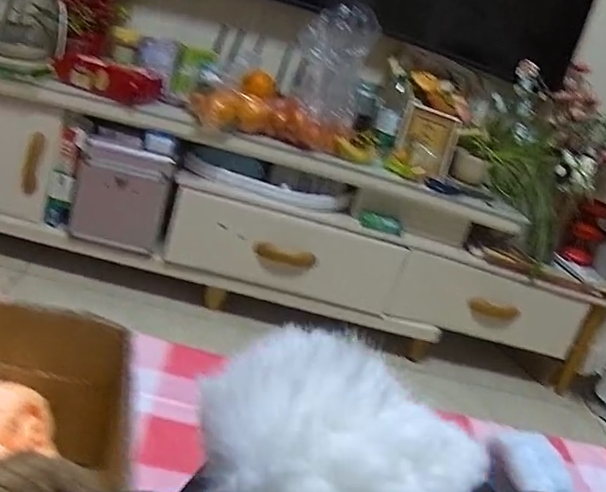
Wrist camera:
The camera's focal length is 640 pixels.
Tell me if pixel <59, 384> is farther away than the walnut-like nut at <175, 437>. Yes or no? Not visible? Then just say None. None
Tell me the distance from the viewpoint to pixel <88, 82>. 1.35 m
